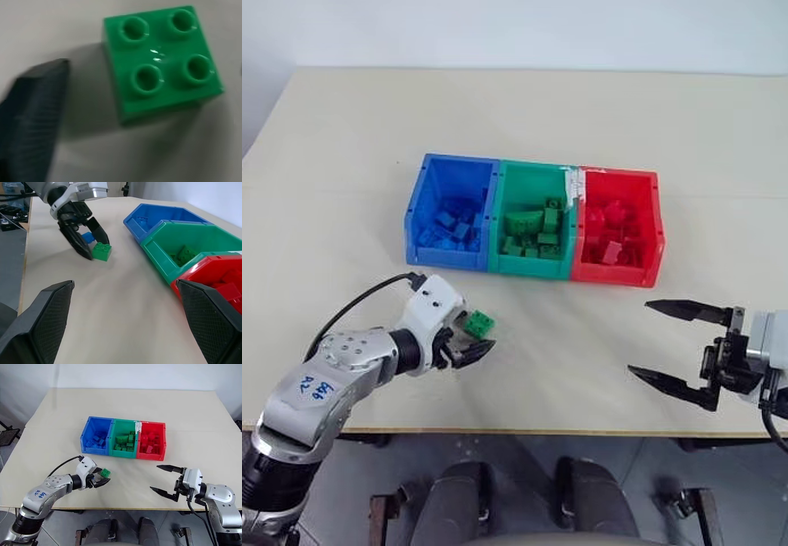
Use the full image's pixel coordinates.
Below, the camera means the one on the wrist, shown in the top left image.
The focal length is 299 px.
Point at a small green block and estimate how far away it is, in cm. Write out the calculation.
Pixel: (161, 60)
Edge pixels: (112, 71), (209, 50)
Size in the image = sqrt((209 - 112)**2 + (71 - 50)**2) = 99 px
Physical size ~ 3.2 cm
Depth = focal length * physical size / size in the image = 299 * 3.2 / 99 = 9.7 cm
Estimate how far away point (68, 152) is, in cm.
9.4
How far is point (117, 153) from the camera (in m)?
0.10
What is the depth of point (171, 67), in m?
0.09
